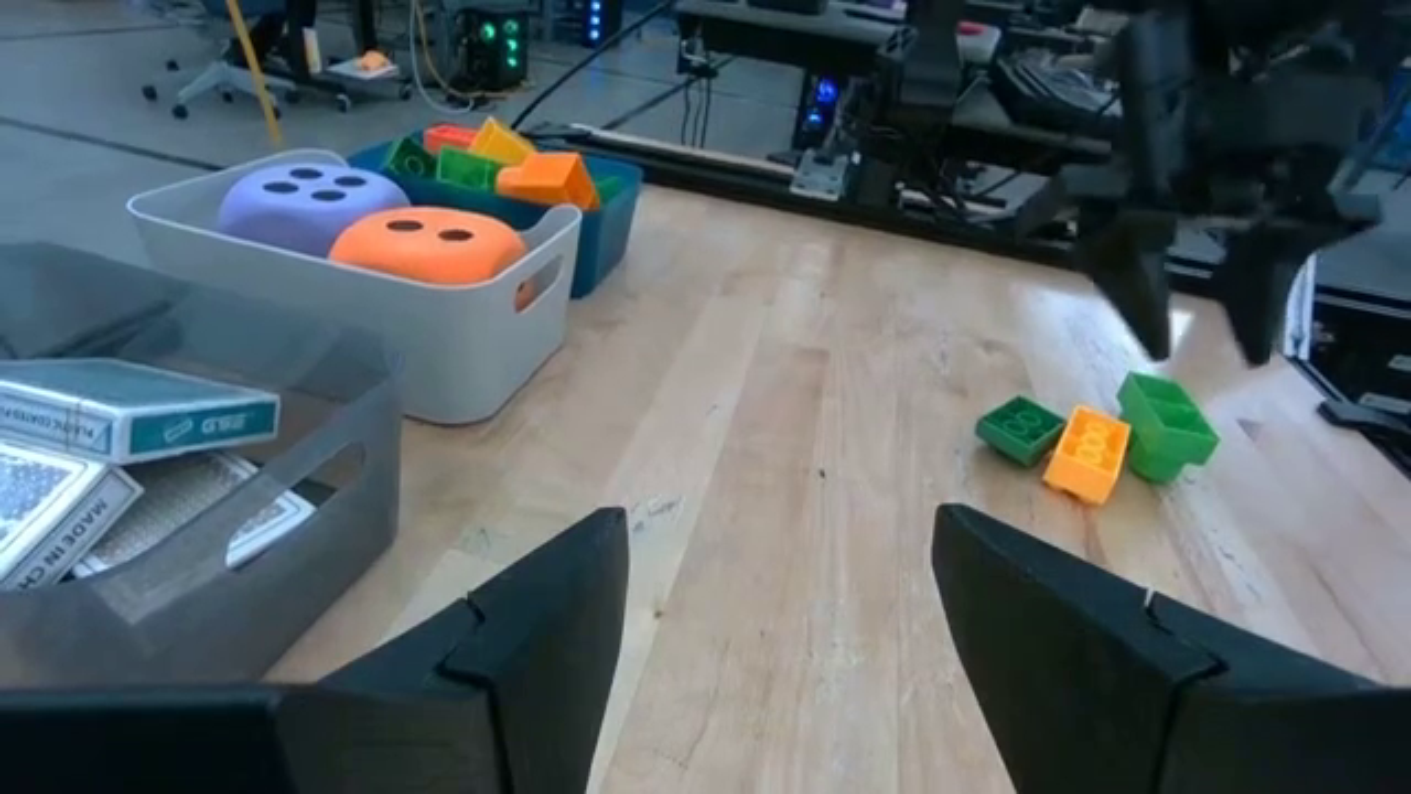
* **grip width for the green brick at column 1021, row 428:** 0.036 m
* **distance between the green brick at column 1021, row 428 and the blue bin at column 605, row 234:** 0.300 m
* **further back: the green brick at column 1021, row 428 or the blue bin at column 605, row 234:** the blue bin
